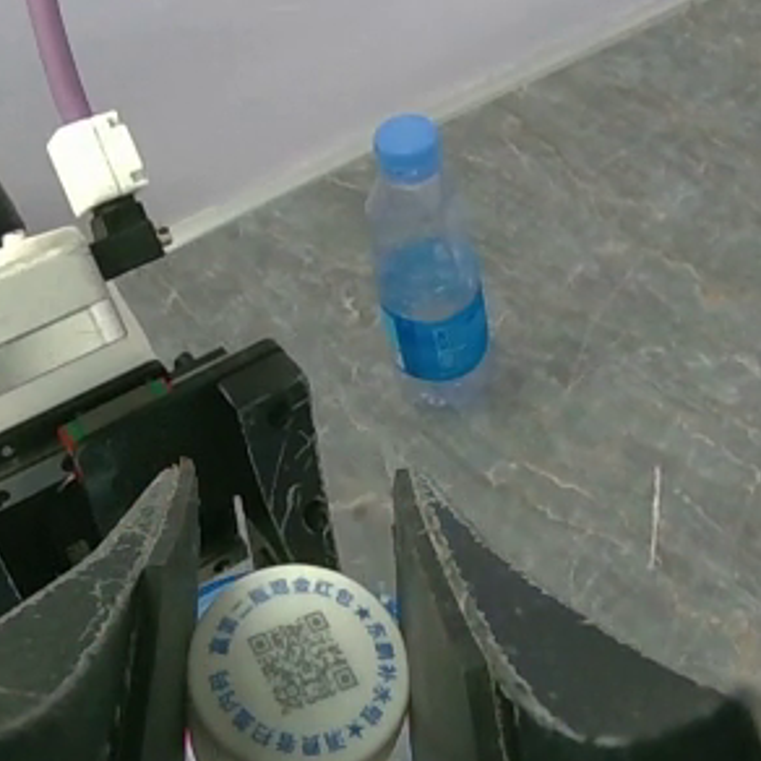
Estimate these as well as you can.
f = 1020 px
Edge to edge, how wide is the blue cap seen at (405,144) in centimeters?

approximately 3.4cm

What's the 3D distance the blue cap seen at (405,144) to the white cap seen at (301,671) in centimeters?

approximately 41.6cm

the blue cap seen at (405,144) or the white cap seen at (301,671) nearer to camera

the white cap

